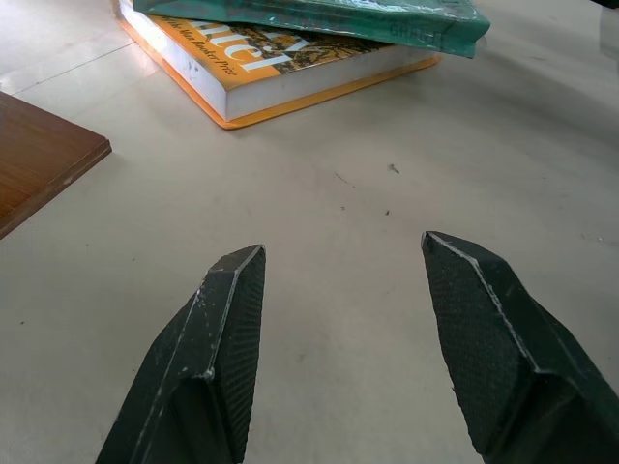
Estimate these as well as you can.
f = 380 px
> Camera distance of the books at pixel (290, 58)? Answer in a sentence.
The books at pixel (290, 58) sits 9.5 inches from the camera.
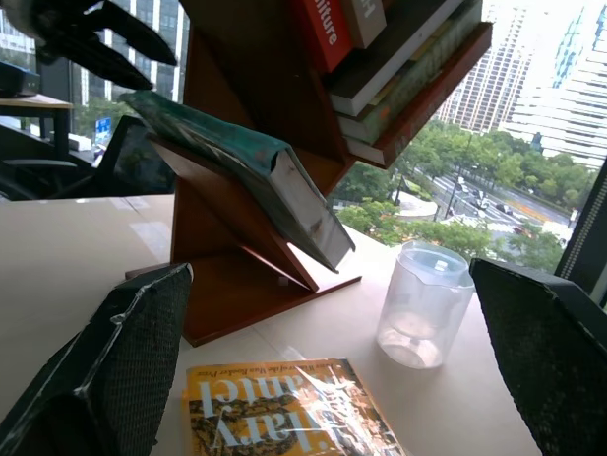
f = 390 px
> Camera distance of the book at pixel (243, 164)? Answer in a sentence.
The book at pixel (243, 164) sits 11.1 inches from the camera.
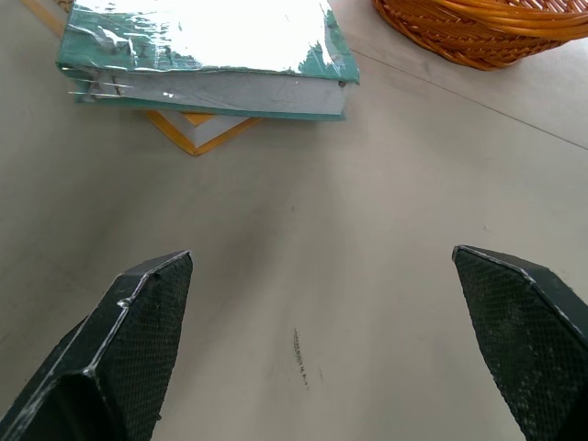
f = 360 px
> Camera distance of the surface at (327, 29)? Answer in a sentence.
The surface at (327, 29) sits 9.2 inches from the camera.
